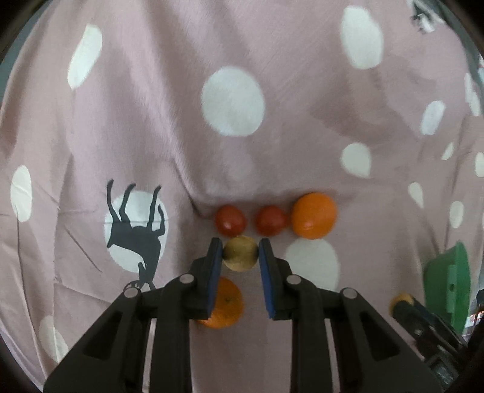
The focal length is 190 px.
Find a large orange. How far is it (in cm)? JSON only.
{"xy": [314, 215], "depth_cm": 15.3}
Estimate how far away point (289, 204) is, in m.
0.172
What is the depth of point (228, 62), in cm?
13.8
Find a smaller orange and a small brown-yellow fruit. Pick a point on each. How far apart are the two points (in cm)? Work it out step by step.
Smaller orange: at (227, 305), depth ≈ 10.9 cm
Small brown-yellow fruit: at (240, 253), depth ≈ 11.4 cm
Gap across the image ≈ 3.8 cm
Depth gap = 11.4 - 10.9 = 0.5 cm
Total distance = sqrt(gap across the image^2 + depth gap^2) = sqrt(3.8^2 + 0.5^2) = 3.8 cm
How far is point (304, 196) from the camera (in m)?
0.164
